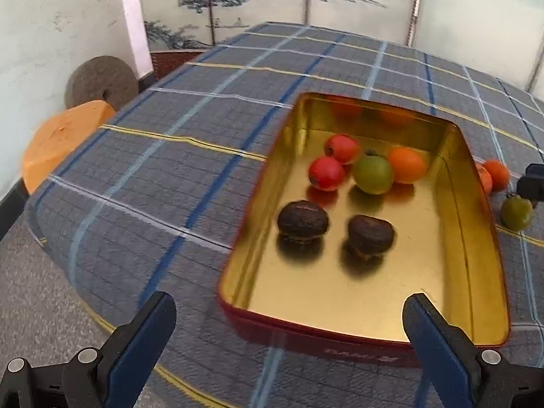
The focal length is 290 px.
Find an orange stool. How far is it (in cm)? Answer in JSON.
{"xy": [61, 138], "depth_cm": 60.5}
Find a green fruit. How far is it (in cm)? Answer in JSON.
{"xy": [516, 214], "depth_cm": 21.8}
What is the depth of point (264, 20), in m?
1.12
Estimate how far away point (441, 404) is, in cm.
14.1
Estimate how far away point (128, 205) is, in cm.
24.5
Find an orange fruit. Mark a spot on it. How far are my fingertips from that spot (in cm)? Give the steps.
Where the fingertips would meet: pixel (287, 287), depth ≈ 13.1 cm
Orange fruit: pixel (407, 164), depth ≈ 24.8 cm
Forward = object depth − fingertip depth = 24.8 − 13.1 = 11.7 cm
Right of the fingertips ≈ 11.0 cm
Down from the fingertips ≈ -7.8 cm
Total distance = √(forward² + right² + down²) = √(11.7² + 11.0² + (-7.8)²) = 17.9 cm
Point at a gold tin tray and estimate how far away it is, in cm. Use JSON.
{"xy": [471, 251], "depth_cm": 20.1}
